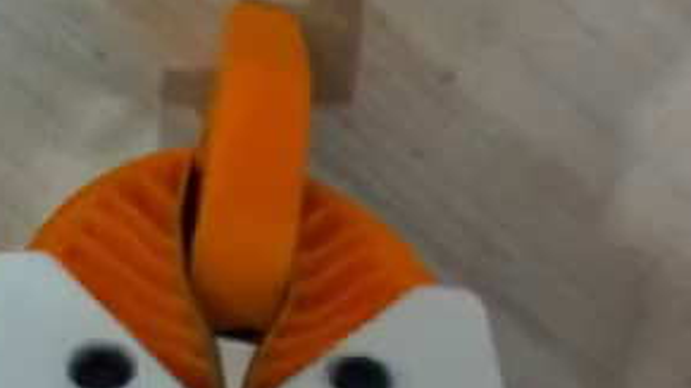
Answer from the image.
Pixel (608, 358) — depth, in m? Answer in a sentence. I'd say 0.276 m.
Pixel (434, 158) — depth, in m? Answer in a sentence. I'd say 0.247 m.
Pixel (65, 372) — depth, in m? Answer in a sentence. I'd say 0.139 m.
